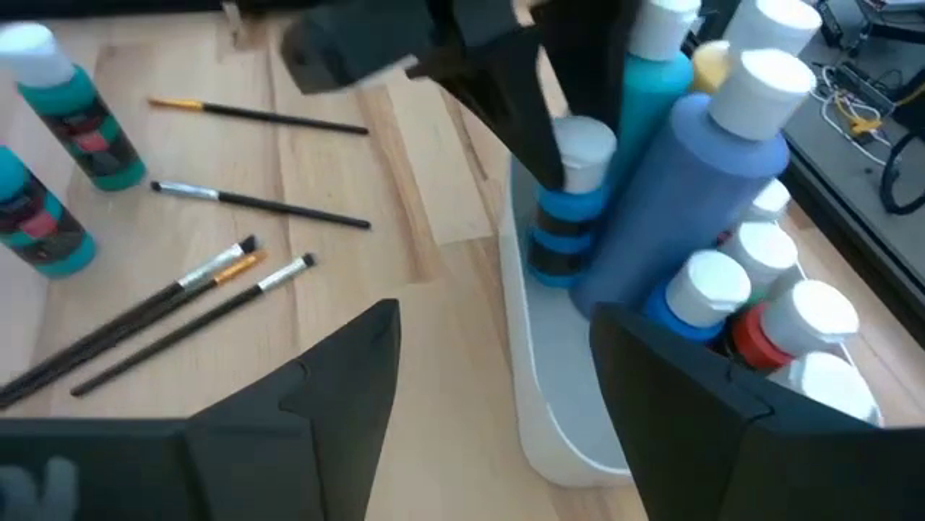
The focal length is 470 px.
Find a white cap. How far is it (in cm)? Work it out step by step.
Pixel: (756, 100)
Edges: (731, 70), (788, 116)
Apparent size = sqrt((788 - 731)^2 + (116 - 70)^2) = 73 px
Real size: about 2.7 cm
Distance = focal length * real size / apparent size = 470 * 2.7 / 73 = 17.4 cm
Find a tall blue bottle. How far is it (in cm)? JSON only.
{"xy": [717, 157], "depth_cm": 17.9}
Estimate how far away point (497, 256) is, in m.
0.315
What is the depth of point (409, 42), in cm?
13.1
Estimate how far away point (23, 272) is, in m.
0.276
